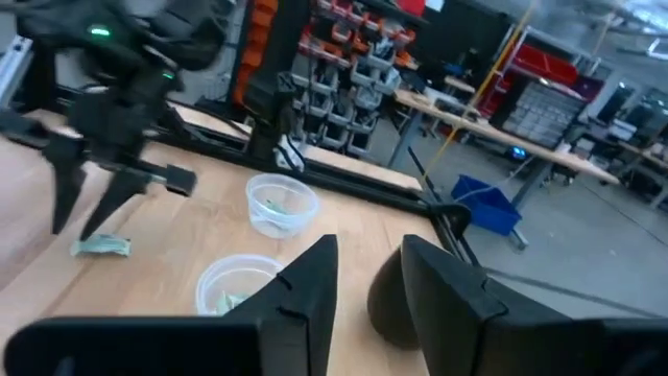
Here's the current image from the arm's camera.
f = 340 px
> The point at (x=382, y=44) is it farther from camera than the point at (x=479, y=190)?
No.
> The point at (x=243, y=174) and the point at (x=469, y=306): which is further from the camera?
The point at (x=243, y=174).
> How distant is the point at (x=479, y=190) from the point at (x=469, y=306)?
3.03 m.
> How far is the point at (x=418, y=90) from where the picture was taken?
2.47 m.
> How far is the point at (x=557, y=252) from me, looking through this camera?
2.86 m.
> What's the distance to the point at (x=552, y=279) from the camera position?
2.43 m.
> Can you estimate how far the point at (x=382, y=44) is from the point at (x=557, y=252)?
2.30 m.
